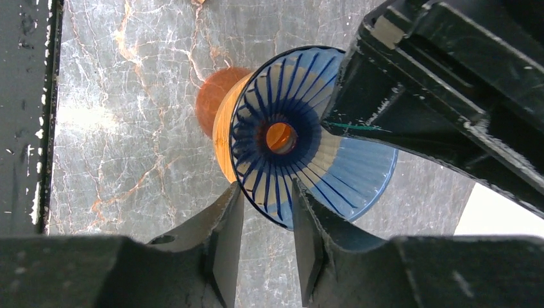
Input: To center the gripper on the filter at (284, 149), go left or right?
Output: right
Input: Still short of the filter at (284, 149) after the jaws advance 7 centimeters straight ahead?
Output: no
